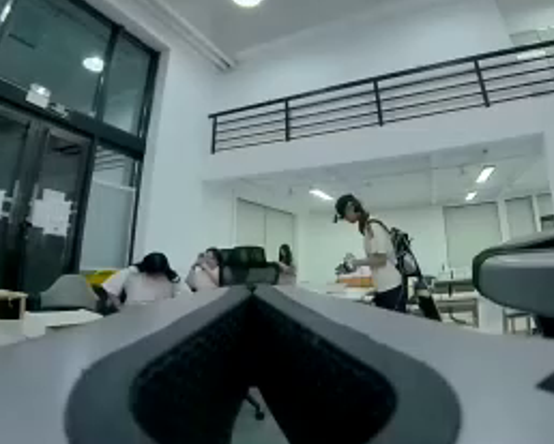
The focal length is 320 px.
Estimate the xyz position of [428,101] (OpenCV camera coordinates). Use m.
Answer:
(2.147, -1.570, 4.090)

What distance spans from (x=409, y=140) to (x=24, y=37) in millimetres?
5142

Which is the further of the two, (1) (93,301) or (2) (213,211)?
(2) (213,211)

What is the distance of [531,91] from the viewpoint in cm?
349.5

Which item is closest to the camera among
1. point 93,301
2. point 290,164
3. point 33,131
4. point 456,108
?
point 93,301

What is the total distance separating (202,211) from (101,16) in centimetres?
359.3

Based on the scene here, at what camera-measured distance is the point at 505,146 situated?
3.837 meters

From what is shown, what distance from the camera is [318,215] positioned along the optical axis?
8.198m

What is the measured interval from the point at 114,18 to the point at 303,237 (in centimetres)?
637.8

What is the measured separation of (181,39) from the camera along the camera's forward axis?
483.1 cm

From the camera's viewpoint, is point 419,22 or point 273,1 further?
point 273,1

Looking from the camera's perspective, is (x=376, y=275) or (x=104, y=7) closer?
(x=376, y=275)

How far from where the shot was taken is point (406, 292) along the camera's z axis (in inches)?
99.04

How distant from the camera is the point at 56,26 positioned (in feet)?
10.327

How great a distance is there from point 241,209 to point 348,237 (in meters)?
2.714

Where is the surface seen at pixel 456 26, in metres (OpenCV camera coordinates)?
(2.777, -2.731, 3.923)

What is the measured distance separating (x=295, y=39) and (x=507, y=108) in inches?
141.56

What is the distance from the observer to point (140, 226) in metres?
4.472

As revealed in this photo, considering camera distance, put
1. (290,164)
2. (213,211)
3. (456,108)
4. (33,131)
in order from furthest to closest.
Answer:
(213,211)
(290,164)
(456,108)
(33,131)

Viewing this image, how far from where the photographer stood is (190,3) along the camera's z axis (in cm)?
479.0

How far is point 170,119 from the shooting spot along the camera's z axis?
4.748 m

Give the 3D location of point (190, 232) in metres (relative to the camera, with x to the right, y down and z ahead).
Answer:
(-1.400, 0.204, 5.222)

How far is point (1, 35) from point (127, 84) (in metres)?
2.039
